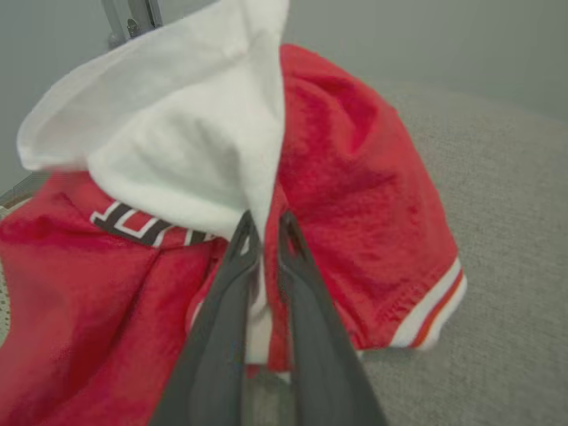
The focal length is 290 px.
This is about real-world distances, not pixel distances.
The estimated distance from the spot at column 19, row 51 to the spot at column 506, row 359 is 72.6 centimeters.
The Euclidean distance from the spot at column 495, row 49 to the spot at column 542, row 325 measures 49.9 centimeters.
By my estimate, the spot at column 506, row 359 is 12.5 centimeters from the camera.
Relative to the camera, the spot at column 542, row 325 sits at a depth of 13.3 centimeters.
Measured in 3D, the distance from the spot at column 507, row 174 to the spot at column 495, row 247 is 6.3 centimeters.
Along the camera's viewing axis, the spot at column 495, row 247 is 15.7 centimeters out.
